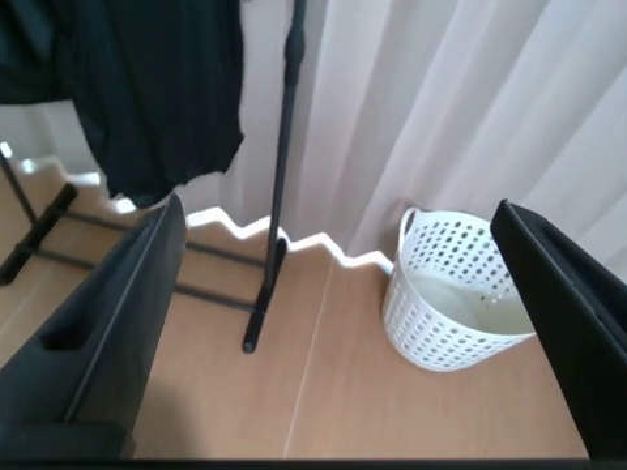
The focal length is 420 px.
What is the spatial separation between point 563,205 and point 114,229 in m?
1.311

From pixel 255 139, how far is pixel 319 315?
55.4cm

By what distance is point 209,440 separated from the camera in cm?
101.7

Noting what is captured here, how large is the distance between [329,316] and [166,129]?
732 mm

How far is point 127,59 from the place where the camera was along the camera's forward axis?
2.258 feet

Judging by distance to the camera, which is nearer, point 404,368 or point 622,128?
point 622,128

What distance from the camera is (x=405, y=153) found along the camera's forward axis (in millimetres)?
1017

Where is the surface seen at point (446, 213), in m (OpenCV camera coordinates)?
(0.363, -0.060, 1.161)

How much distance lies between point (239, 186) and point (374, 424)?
2.507 ft

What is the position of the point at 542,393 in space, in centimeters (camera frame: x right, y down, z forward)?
(68.5, 47.6, 125.2)

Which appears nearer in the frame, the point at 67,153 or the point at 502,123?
the point at 502,123

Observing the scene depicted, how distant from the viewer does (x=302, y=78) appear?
936mm

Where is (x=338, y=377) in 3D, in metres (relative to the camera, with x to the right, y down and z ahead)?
(0.069, 0.399, 1.167)

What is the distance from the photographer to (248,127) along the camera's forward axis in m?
1.079

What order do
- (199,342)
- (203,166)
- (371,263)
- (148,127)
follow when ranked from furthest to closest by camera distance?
(371,263), (199,342), (203,166), (148,127)

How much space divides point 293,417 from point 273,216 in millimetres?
529

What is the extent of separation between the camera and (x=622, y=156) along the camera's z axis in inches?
35.12

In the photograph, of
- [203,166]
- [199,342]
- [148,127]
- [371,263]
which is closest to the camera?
[148,127]

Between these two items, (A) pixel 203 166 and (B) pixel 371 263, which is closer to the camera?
(A) pixel 203 166

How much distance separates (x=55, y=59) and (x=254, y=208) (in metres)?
0.780

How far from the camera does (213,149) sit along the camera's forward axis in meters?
0.949

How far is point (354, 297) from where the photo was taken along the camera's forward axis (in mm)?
1341

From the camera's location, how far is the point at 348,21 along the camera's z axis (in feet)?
2.665
